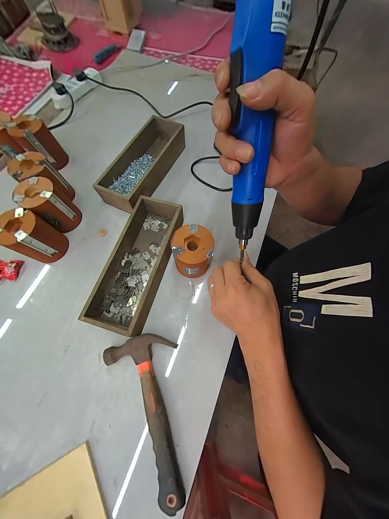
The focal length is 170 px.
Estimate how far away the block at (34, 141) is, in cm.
45.8
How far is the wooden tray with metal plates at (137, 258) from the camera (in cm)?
37.0
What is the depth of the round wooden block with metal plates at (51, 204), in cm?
39.2
